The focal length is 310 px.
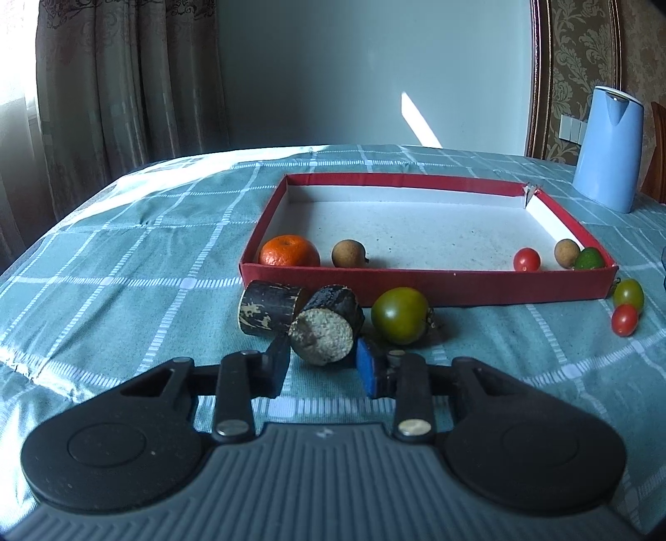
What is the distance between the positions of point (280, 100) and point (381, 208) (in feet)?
3.316

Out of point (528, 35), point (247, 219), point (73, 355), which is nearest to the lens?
point (73, 355)

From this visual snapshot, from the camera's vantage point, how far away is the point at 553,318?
0.185 m

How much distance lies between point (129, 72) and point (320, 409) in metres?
0.979

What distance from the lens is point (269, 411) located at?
0.142m

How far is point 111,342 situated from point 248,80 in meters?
1.235

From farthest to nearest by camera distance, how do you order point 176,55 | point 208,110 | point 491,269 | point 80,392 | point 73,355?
point 208,110 → point 176,55 → point 491,269 → point 73,355 → point 80,392

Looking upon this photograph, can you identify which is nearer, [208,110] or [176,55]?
[176,55]

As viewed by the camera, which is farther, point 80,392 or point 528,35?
point 528,35

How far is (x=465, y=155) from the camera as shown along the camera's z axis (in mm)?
587

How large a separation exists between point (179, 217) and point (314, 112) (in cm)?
95.4

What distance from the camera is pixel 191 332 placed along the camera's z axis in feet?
0.620

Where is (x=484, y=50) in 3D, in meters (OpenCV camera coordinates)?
(0.571, -0.759, 0.802)

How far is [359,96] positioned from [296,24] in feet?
1.295

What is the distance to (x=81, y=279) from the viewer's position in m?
0.238

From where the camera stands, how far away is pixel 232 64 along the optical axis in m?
1.066

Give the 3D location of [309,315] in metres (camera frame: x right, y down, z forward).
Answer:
(-0.007, 0.023, 0.138)

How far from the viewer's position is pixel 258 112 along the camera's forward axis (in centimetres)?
116.1

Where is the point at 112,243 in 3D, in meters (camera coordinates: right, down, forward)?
(-0.239, -0.023, 0.291)

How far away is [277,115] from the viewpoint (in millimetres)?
1151

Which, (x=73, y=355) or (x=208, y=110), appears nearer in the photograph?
(x=73, y=355)

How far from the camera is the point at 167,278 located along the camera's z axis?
0.778 feet

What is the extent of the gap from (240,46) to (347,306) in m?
1.315
